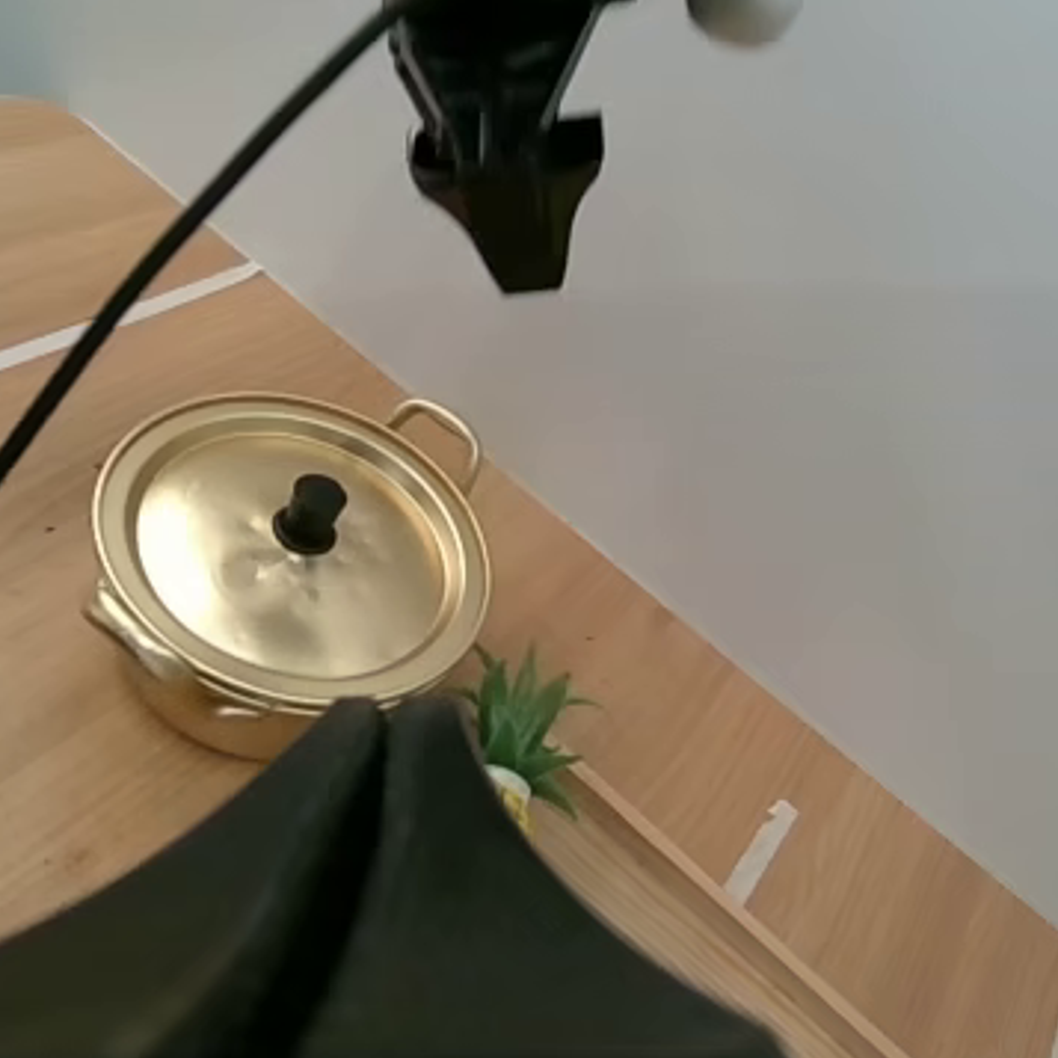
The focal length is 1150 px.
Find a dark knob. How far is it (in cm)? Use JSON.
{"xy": [303, 523], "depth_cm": 47.2}
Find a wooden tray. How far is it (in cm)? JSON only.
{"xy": [626, 872], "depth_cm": 50.6}
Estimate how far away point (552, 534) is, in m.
0.664
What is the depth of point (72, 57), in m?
0.766
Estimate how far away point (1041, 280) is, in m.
0.479
